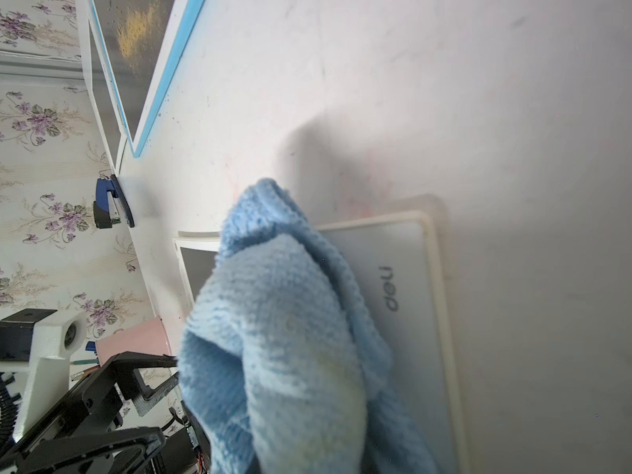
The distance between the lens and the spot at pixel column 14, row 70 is 55.7 cm.
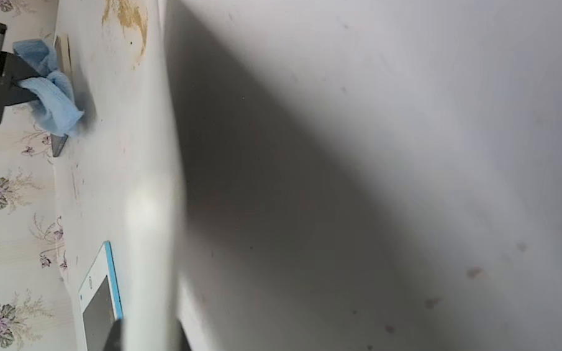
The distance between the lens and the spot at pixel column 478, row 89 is 11.9 cm.
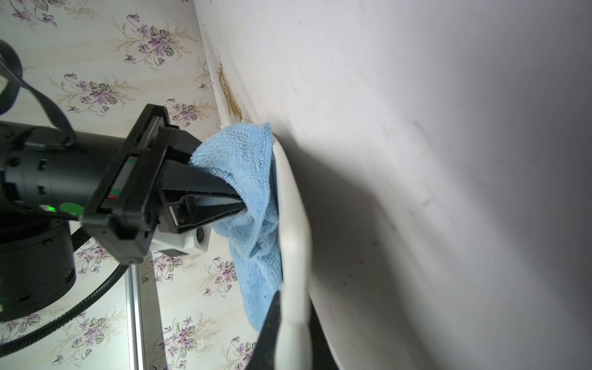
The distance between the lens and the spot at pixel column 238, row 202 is 14.3 cm.
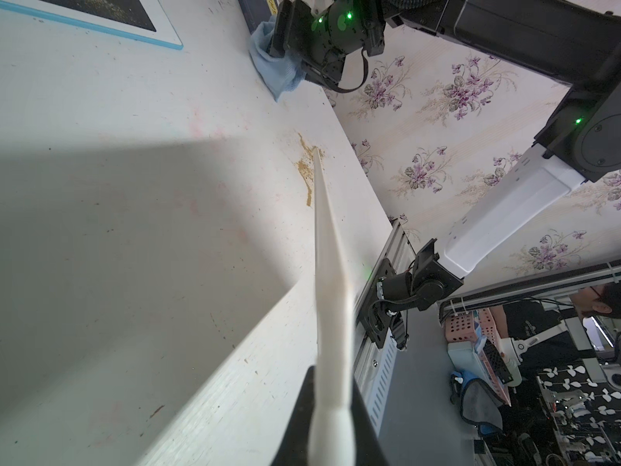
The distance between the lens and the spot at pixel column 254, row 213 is 32.8 cm.
